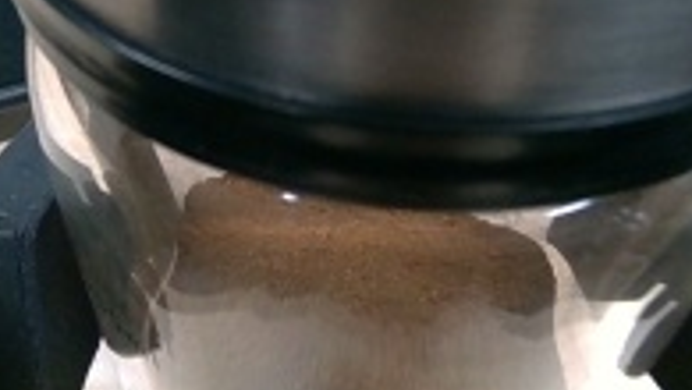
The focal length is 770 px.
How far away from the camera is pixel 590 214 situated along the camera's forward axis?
5.5 centimetres

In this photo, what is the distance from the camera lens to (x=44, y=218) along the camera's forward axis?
7.4 centimetres

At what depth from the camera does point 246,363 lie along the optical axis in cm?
6.6

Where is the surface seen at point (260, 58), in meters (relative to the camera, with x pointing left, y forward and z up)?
(0.005, 0.045, 0.008)

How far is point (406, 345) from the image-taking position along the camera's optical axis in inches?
2.44

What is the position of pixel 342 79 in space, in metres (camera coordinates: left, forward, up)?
(0.000, 0.045, 0.007)

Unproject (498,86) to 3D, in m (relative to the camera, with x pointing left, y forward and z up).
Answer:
(-0.009, 0.046, 0.006)

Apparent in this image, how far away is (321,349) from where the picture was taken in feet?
0.205

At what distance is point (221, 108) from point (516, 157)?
1.9 cm

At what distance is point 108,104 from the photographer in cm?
5.1

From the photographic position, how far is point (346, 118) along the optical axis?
0.047 meters

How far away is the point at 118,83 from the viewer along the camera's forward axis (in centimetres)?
4.9

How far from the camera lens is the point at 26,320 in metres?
0.073
